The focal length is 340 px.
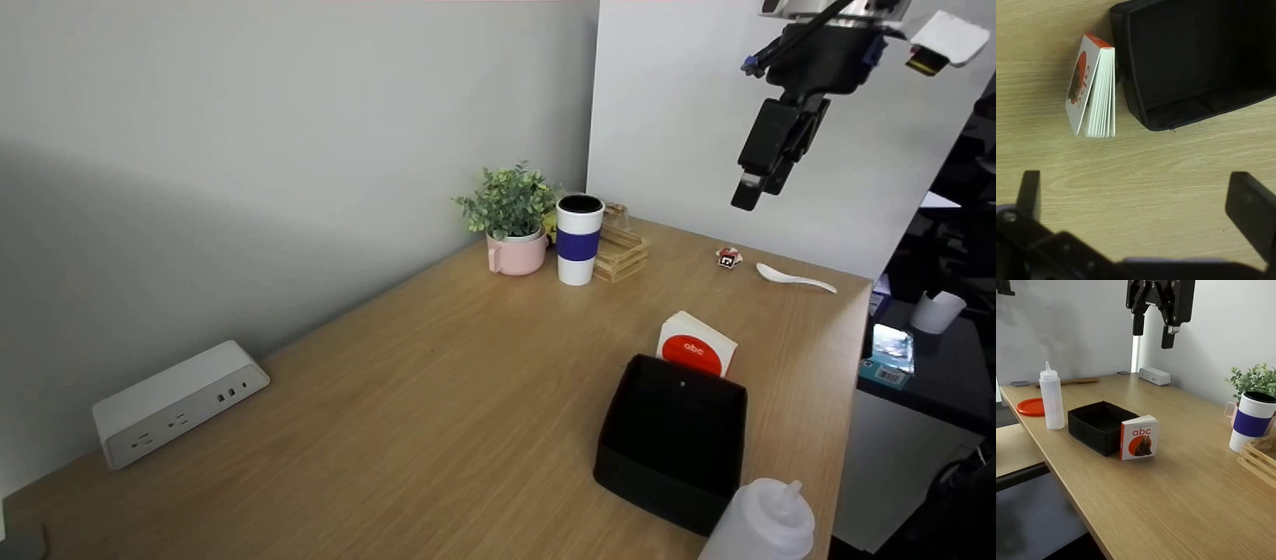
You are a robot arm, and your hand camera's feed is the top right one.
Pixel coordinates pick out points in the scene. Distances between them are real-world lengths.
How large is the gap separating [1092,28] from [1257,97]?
0.20 metres

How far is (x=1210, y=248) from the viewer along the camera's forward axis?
0.59 meters

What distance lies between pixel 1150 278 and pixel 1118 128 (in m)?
0.37

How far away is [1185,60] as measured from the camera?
0.43 meters

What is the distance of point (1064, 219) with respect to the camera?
0.49m

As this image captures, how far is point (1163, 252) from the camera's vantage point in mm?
564

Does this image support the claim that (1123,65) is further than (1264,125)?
No

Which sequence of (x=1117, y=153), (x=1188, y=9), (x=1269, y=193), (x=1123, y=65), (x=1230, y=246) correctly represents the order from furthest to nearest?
(x=1230, y=246) > (x=1117, y=153) > (x=1188, y=9) > (x=1123, y=65) > (x=1269, y=193)

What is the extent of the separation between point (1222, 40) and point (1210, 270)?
382 mm

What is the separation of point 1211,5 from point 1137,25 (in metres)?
0.09

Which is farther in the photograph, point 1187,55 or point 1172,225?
point 1172,225

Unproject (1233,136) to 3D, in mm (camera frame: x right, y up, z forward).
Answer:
(131, 5, 507)

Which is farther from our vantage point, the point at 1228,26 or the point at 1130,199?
the point at 1130,199

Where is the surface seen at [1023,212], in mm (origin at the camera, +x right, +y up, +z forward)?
(-39, -25, 114)

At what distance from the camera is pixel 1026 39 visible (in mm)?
376

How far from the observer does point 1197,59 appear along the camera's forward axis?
43.9 centimetres

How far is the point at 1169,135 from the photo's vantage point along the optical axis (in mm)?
478

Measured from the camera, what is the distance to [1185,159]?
50.1 cm

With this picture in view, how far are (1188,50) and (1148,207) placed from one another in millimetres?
228

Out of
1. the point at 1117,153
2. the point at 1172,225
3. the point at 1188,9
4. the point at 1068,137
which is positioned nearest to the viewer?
the point at 1188,9

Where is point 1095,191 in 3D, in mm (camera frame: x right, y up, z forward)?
(-58, -72, 481)

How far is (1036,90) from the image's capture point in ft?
1.32

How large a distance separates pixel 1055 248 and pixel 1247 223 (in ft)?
0.31
